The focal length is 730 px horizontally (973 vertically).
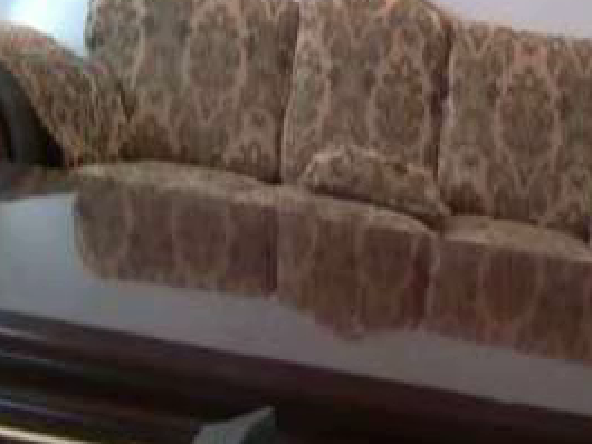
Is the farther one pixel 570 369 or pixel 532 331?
pixel 532 331

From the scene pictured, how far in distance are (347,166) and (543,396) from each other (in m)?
1.376

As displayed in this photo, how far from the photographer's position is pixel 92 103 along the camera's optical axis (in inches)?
96.75

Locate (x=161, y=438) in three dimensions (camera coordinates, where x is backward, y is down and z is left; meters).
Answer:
(-0.811, 0.172, 0.138)

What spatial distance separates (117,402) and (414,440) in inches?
12.48

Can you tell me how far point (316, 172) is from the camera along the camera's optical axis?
2094 mm

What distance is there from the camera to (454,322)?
3.243 feet

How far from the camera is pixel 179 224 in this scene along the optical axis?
4.283ft

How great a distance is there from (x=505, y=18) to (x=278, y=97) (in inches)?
36.18

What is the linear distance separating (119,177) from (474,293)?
1.281 m

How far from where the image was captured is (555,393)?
780 millimetres

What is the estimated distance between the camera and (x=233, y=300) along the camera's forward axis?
0.959 m

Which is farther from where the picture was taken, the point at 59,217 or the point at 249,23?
the point at 249,23

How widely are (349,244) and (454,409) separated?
0.594 meters

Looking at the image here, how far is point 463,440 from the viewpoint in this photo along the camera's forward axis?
2.441 feet

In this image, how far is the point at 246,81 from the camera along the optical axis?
2.596 meters

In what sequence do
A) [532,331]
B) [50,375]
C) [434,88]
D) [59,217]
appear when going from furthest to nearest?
1. [434,88]
2. [59,217]
3. [532,331]
4. [50,375]

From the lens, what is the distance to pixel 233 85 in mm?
2598

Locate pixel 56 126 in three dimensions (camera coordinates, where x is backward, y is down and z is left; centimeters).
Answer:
(-219.7, -20.9, 66.7)

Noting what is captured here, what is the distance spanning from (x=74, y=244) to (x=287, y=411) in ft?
1.564

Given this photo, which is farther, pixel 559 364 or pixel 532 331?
pixel 532 331

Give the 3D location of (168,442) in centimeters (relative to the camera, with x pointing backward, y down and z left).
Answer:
(-80.9, 17.5, 13.1)

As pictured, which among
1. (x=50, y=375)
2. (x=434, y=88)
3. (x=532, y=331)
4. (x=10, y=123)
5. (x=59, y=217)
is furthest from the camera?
(x=434, y=88)
